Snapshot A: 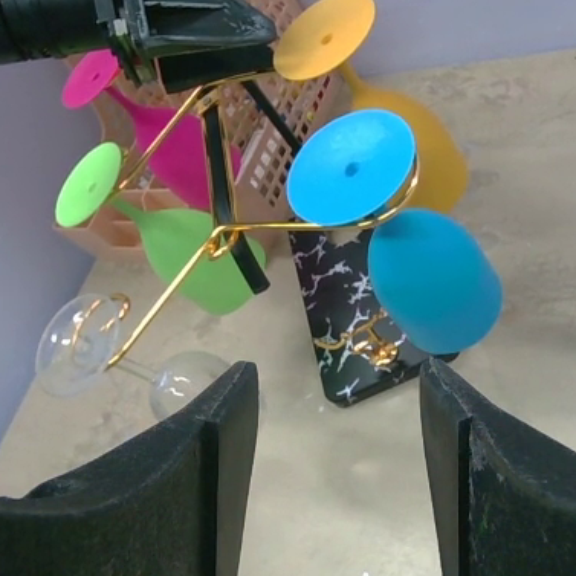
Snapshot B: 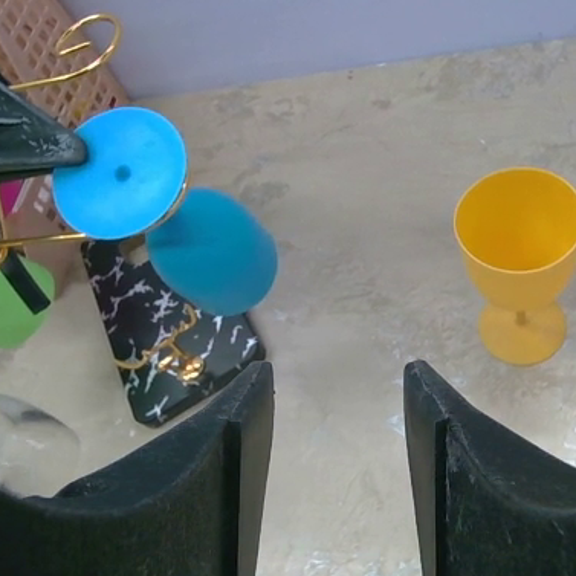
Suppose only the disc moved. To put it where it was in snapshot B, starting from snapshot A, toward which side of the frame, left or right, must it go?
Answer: left
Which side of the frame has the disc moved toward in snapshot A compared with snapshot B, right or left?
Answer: right
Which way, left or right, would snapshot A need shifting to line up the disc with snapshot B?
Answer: left
